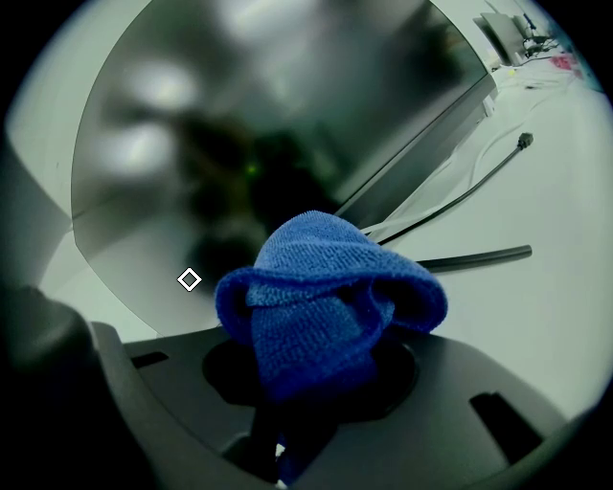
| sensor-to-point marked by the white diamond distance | 514 mm. |
